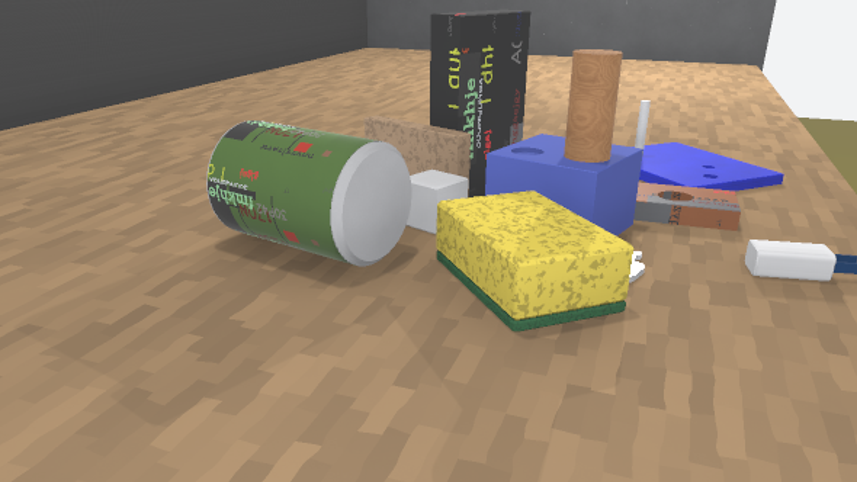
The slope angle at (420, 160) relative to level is 90 degrees.
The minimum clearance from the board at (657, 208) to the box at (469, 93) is 3.6 inches.
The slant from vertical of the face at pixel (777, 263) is 2 degrees.
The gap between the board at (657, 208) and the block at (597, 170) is 0.3 inches.
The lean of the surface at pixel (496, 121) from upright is 0 degrees.
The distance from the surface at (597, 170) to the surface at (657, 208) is 3.8 inches.
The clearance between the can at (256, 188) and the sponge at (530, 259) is 0.9 inches.
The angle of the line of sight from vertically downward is 69 degrees.
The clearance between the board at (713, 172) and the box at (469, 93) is 4.1 inches.
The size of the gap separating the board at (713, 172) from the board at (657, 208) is 0.8 inches.
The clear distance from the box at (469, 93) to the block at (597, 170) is 1.5 inches.
